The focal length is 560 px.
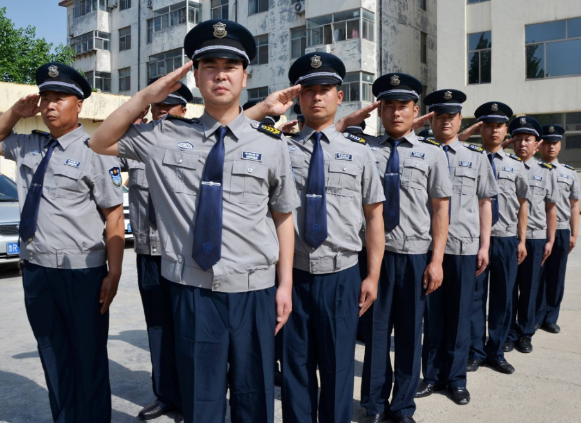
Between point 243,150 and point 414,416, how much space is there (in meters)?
2.27

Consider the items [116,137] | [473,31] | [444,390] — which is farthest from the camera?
[473,31]

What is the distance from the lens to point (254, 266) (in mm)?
2307

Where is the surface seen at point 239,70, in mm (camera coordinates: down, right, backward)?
(-590, -215, -2338)

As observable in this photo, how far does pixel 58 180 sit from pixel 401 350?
7.57 feet

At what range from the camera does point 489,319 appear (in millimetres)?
4773

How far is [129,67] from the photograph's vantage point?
100 feet

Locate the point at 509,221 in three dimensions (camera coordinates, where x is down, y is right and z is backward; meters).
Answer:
(0.09, 1.92, -4.90)

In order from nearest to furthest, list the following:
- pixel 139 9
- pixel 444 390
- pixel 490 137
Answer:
pixel 444 390 < pixel 490 137 < pixel 139 9

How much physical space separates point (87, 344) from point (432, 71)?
970 inches

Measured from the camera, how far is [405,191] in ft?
11.9

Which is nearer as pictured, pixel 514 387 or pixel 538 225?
pixel 514 387

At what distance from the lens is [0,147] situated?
123 inches

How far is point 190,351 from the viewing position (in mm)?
2258

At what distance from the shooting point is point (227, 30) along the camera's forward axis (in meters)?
2.32

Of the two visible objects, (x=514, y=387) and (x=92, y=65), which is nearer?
(x=514, y=387)

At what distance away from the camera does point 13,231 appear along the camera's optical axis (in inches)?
318

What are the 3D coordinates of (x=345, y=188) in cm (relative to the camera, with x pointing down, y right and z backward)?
(-13, 30, -303)

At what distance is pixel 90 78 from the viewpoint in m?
31.7

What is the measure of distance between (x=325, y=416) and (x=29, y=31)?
26643mm

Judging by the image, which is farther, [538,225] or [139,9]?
[139,9]

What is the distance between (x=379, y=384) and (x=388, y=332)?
33 cm

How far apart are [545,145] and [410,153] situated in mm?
3454
